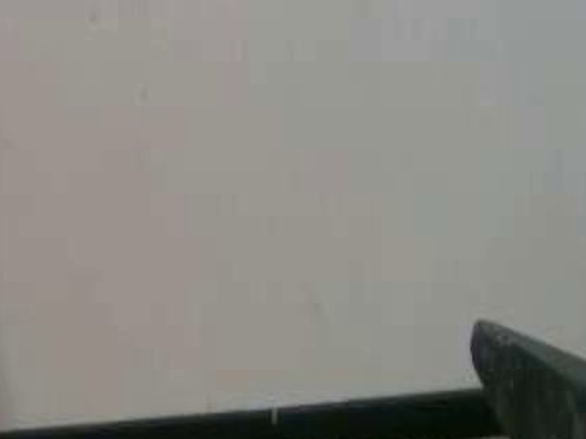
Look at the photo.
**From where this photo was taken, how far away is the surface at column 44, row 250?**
69.1 cm

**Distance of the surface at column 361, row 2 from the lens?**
69.5 cm

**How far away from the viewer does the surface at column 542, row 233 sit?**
80.0 cm

